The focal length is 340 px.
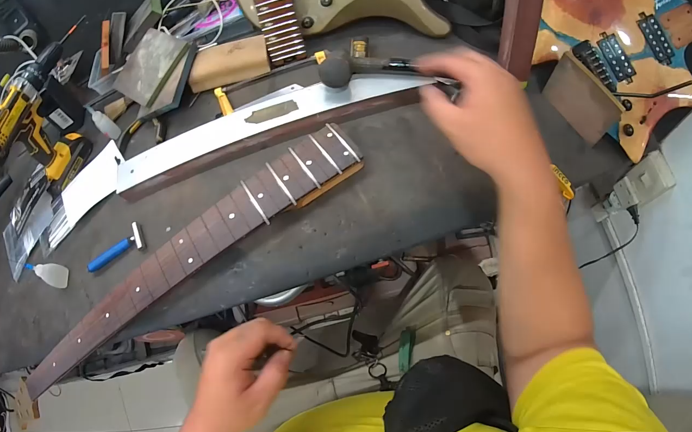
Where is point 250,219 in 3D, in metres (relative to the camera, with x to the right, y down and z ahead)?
(-0.107, 0.003, 0.369)

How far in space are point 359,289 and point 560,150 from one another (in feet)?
1.561

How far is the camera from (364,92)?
1.407 feet

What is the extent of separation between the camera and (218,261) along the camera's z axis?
0.380m

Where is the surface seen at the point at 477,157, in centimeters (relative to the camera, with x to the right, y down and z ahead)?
(11.2, -5.1, 26.8)

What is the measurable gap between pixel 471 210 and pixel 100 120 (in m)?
0.580

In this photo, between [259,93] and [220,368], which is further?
[259,93]

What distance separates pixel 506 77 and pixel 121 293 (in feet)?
1.598

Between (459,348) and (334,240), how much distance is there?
290 millimetres

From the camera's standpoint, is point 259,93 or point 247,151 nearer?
point 247,151

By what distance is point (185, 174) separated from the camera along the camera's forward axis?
421 mm

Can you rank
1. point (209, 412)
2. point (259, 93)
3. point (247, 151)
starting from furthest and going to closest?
point (259, 93) > point (247, 151) > point (209, 412)

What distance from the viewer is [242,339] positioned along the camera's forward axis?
0.283m

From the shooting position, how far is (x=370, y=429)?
0.317 m

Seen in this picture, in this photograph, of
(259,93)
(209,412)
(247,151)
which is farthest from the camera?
(259,93)

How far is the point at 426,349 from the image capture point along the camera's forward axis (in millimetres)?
513

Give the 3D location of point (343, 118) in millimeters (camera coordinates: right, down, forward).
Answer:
(-3, -128, 429)

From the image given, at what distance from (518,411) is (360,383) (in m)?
0.283

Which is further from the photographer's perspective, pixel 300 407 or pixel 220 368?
pixel 300 407

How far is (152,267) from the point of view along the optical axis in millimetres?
357

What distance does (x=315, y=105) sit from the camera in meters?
0.424

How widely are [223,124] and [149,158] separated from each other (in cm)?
11.9

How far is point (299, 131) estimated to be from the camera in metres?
0.424
